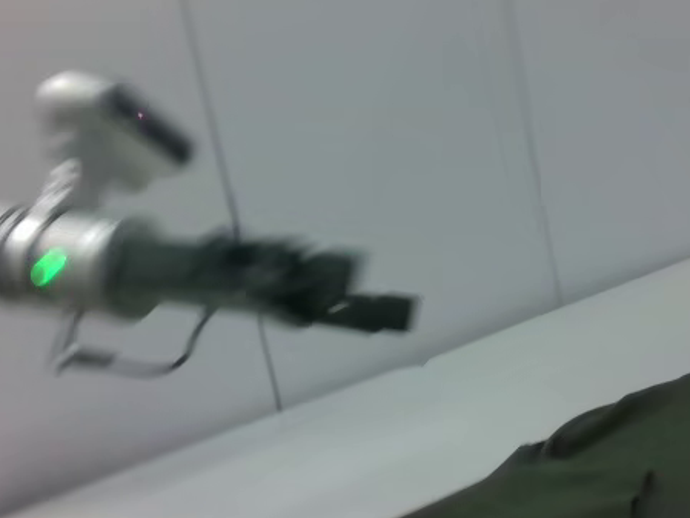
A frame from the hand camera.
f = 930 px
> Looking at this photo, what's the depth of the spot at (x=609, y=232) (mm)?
1165
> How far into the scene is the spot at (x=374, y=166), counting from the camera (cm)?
101.8
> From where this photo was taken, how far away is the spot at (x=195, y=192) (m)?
0.931
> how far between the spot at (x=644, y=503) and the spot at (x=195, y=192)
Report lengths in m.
0.546
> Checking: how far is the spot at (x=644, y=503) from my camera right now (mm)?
545
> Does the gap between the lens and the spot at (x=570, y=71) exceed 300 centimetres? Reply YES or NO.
NO
